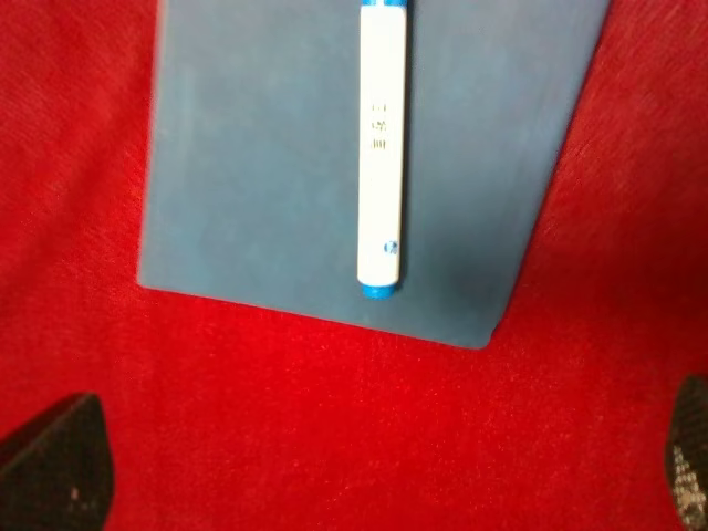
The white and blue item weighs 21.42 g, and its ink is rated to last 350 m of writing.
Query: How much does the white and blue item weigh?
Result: It weighs 21.42 g.
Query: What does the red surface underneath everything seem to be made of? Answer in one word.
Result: Fabric
Query: distance camera point [601, 344]
[inches]
Result: About 12.1 in
Query: Find the distance between the pen near [383, 154] and the camera. [inches]
Result: About 9.7 in
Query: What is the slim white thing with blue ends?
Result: It looks like a marker pen.
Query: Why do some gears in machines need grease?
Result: Grease reduces friction and wear between the gear teeth as they turn.
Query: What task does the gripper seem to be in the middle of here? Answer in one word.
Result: Grasping
